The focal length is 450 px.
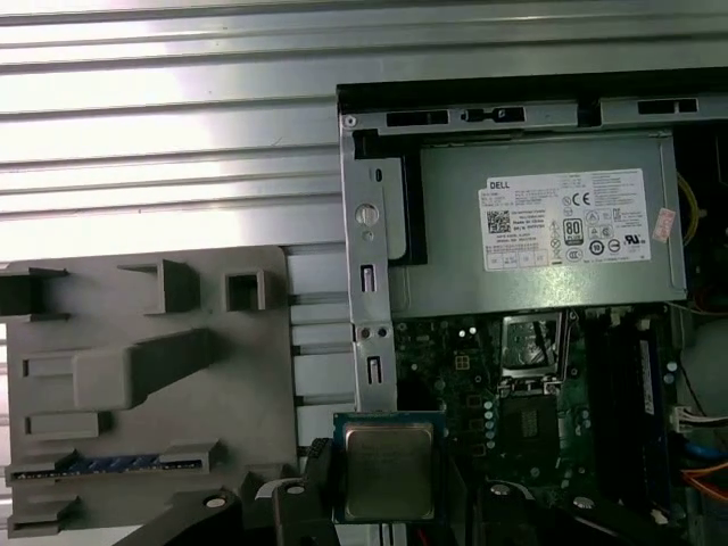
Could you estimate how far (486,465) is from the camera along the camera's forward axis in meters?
0.341

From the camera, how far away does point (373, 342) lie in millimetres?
186

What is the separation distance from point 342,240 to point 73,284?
8.40 inches

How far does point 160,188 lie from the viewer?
358 mm

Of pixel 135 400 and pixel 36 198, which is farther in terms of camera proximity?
pixel 36 198

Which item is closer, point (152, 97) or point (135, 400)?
point (135, 400)

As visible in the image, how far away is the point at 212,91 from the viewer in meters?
0.361

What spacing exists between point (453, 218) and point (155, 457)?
0.288 metres

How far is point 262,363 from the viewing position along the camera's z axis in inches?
13.76

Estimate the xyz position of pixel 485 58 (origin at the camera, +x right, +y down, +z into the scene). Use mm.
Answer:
(100, -181, 368)

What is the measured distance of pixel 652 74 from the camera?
0.632 feet

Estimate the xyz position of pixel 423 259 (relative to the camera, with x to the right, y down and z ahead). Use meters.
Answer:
(0.025, -0.008, 0.191)

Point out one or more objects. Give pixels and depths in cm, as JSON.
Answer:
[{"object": "cpu", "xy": [387, 466], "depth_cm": 14.4}]

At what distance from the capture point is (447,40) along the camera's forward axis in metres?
0.368

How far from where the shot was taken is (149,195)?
0.357m

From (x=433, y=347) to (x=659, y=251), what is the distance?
173 millimetres

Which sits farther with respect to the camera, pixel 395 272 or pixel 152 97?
pixel 152 97

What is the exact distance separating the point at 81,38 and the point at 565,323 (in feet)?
1.466
